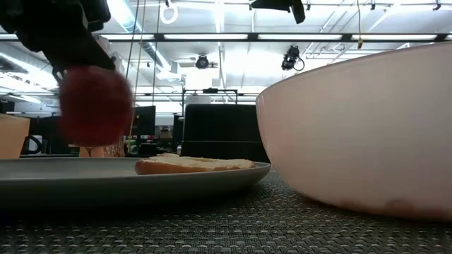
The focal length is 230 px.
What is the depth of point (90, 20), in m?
0.311
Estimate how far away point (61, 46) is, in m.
0.239
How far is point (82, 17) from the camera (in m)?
0.259
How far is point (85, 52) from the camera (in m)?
0.246
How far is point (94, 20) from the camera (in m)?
0.314
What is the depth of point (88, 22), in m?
0.310
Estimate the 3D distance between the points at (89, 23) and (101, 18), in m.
0.017
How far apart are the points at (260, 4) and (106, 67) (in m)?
0.348
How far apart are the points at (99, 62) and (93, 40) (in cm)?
2.7
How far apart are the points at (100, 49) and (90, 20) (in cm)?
9.3
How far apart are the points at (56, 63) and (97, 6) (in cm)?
9.6
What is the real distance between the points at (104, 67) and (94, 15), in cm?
11.0
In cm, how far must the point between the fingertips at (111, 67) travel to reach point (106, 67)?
0.6
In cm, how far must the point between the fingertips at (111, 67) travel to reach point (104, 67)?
0.8
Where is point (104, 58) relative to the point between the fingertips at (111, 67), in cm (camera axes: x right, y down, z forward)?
-0.5, -0.8, -0.5
